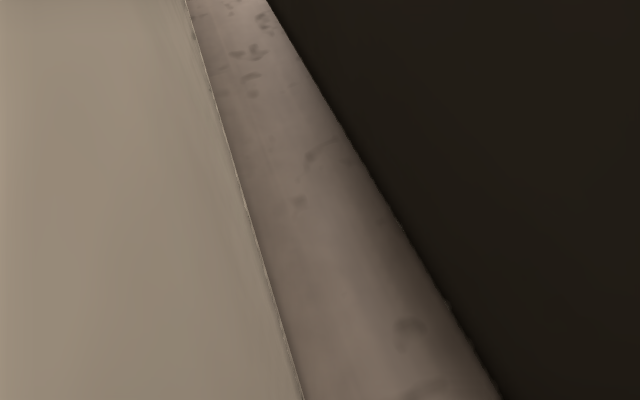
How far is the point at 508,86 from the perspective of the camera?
16.6 cm

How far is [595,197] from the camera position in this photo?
5.58 inches

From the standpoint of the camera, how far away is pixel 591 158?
0.14 metres

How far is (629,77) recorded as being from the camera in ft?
0.38

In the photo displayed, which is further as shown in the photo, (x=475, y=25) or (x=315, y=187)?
(x=315, y=187)

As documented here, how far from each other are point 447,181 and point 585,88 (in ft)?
0.40

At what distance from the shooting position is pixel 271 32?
60.1cm

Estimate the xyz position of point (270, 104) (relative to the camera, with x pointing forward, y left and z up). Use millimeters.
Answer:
(493, 70, 136)

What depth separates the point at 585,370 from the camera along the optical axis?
0.586 ft

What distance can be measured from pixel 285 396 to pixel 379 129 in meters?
0.24

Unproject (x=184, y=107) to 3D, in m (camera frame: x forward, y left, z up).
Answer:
(0.174, 0.068, 0.047)

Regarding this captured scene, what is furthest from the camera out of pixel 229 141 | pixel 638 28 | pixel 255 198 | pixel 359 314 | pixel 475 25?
pixel 229 141

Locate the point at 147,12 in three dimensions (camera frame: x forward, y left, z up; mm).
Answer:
(159, 79, 86)

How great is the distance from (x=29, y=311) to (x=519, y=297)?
0.24 meters

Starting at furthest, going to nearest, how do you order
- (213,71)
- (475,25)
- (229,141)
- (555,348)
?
(213,71), (229,141), (555,348), (475,25)

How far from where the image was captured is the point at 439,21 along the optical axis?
0.654ft

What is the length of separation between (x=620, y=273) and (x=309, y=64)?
1.517ft

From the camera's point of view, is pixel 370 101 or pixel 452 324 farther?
pixel 370 101

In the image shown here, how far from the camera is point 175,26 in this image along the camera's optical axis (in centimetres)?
28.1

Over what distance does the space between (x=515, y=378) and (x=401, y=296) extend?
0.11 meters

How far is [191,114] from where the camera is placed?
7.59 inches

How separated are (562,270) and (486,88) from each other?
99 mm

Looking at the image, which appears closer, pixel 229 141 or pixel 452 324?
pixel 452 324
